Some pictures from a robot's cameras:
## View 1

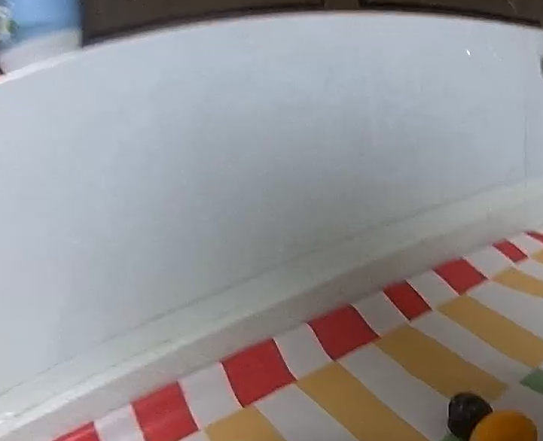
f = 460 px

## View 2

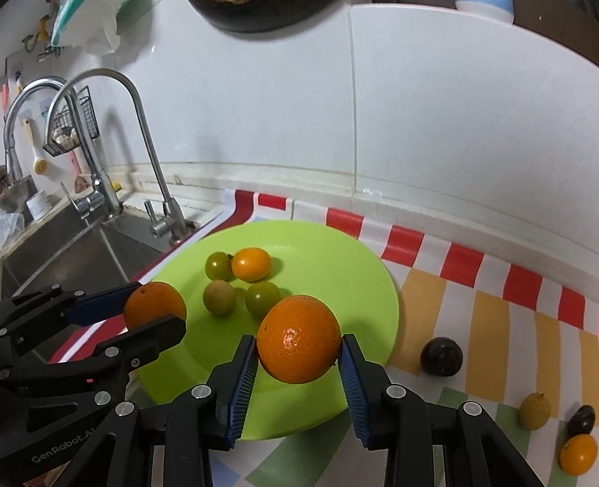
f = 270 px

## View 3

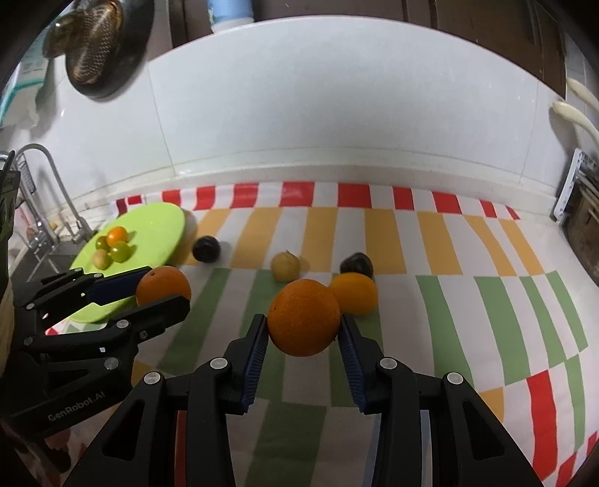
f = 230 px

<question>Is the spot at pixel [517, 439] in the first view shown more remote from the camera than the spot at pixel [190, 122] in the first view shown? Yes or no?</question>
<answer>no</answer>
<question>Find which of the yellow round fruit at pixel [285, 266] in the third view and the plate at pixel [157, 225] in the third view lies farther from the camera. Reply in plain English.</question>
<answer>As for the yellow round fruit at pixel [285, 266] in the third view and the plate at pixel [157, 225] in the third view, the farther away is the plate.</answer>
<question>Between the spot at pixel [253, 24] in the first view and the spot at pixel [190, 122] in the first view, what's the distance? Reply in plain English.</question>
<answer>distance from the spot at pixel [253, 24] in the first view to the spot at pixel [190, 122] in the first view is roughly 7.9 centimetres</answer>
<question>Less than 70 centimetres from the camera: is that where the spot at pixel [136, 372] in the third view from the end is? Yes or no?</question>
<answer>yes</answer>
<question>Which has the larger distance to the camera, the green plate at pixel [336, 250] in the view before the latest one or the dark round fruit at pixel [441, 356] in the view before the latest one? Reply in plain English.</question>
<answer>Of the pair the green plate at pixel [336, 250] in the view before the latest one and the dark round fruit at pixel [441, 356] in the view before the latest one, the one farther out is the green plate.</answer>
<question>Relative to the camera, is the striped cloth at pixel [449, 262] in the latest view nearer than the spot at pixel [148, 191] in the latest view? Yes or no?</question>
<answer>yes</answer>
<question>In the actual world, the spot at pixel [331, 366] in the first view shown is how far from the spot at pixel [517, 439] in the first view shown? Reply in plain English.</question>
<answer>Between the spot at pixel [331, 366] in the first view shown and the spot at pixel [517, 439] in the first view shown, the distance is 15.0 centimetres.</answer>
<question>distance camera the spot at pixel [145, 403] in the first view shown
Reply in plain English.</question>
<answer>Looking through the camera, the spot at pixel [145, 403] in the first view shown is about 28.5 centimetres away.</answer>
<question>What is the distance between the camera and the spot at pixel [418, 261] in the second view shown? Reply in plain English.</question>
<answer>The camera is separated from the spot at pixel [418, 261] in the second view shown by 24.2 centimetres.</answer>
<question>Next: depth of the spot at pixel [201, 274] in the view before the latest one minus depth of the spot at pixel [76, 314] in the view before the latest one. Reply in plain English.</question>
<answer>The distance from the camera to the spot at pixel [201, 274] in the view before the latest one exceeds that to the spot at pixel [76, 314] in the view before the latest one by 13.0 centimetres.</answer>
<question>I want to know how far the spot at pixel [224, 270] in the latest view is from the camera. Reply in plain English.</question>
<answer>The distance between the lens and the spot at pixel [224, 270] in the latest view is 21.6 centimetres.</answer>
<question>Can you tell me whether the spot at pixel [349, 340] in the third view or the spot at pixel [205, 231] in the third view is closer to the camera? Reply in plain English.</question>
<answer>Of the spot at pixel [349, 340] in the third view and the spot at pixel [205, 231] in the third view, the lower depth value goes to the spot at pixel [349, 340] in the third view.</answer>
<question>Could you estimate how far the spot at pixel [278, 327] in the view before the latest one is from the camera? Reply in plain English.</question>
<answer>The camera is separated from the spot at pixel [278, 327] in the view before the latest one by 10.5 centimetres.</answer>
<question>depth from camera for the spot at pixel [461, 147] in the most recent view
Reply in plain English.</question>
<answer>The estimated depth of the spot at pixel [461, 147] in the most recent view from the camera is 24.1 centimetres.</answer>
